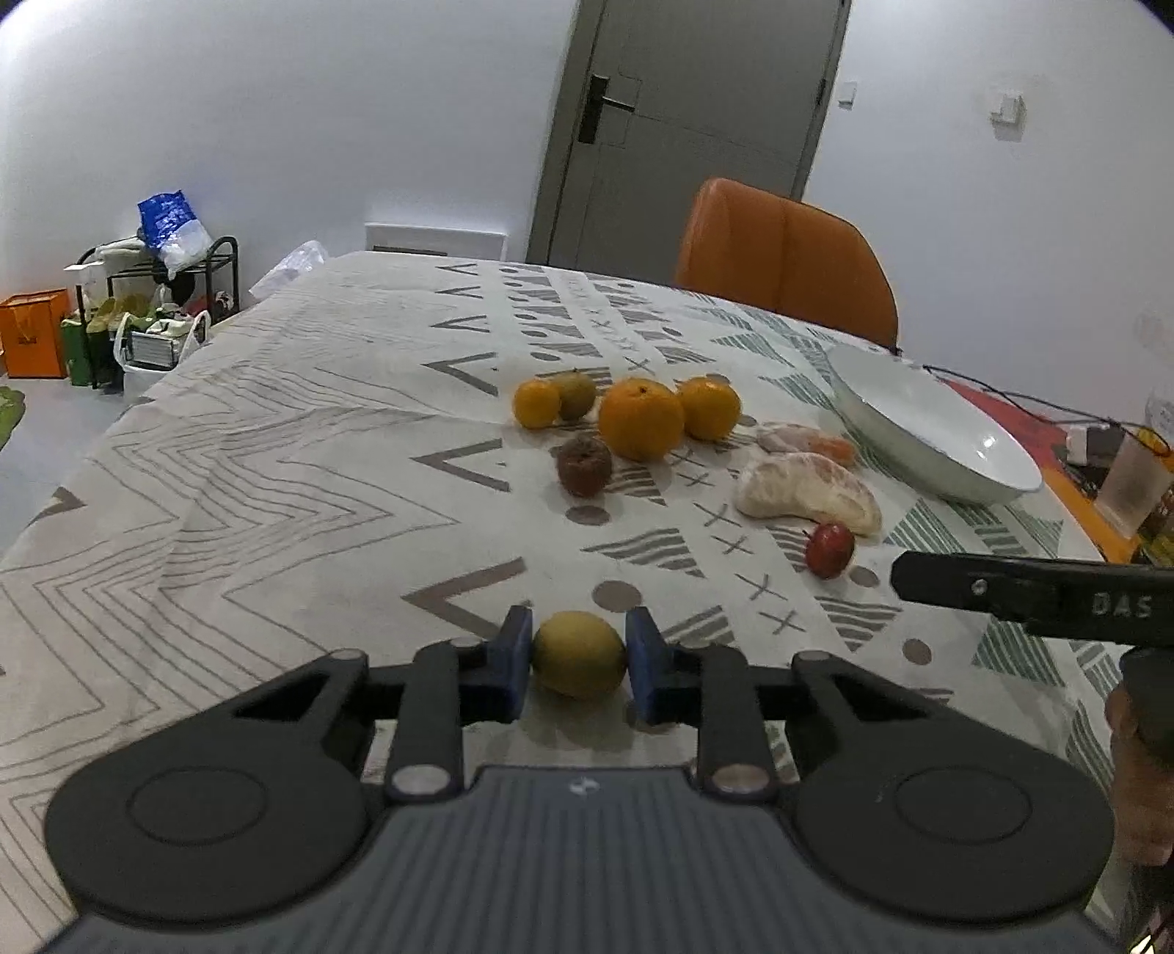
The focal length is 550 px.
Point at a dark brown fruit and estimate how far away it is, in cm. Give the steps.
Position in the image: (585, 459)
Edges: (563, 486), (605, 445)
Apparent size = √((605 - 563)² + (486 - 445)²) = 59 px
Physical size ≈ 2.5 cm
Distance = focal length · physical size / apparent size = 550 · 2.5 / 59 = 23.3 cm
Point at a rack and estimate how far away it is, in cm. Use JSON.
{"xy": [148, 269], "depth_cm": 126.0}
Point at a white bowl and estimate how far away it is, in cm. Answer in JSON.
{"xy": [955, 472], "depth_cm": 28.4}
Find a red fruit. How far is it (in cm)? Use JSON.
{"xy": [829, 544], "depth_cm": 21.7}
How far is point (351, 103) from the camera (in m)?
1.250
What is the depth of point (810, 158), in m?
1.514
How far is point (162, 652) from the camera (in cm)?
12.3
